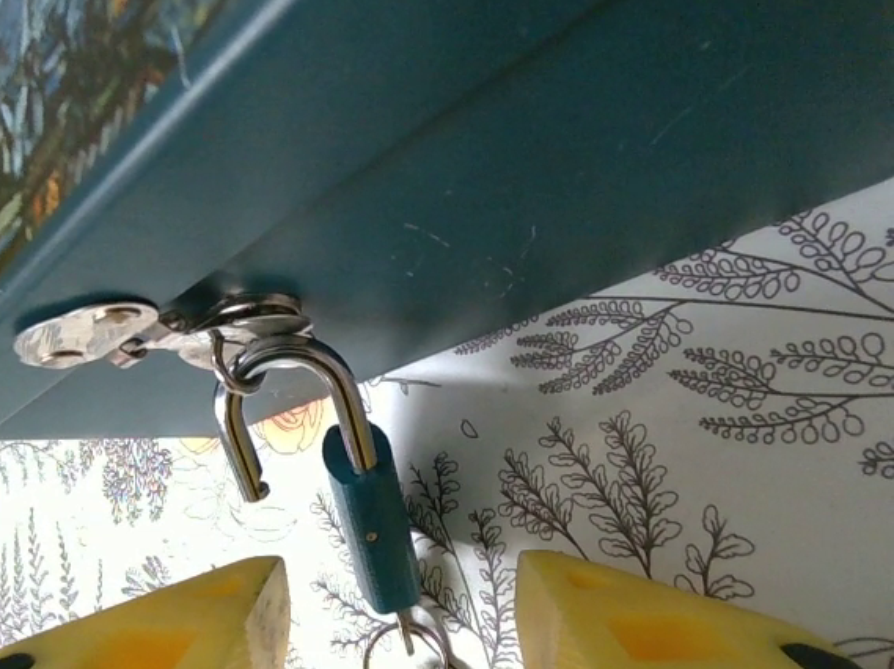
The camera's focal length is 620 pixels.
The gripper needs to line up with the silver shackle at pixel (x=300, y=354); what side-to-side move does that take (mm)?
14 millimeters to the left

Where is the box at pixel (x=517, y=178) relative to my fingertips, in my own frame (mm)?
11 millimeters to the right, 61 millimeters up and 5 millimeters back

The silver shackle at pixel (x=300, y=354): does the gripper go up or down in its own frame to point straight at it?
up

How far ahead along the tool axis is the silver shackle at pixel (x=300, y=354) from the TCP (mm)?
5 millimeters

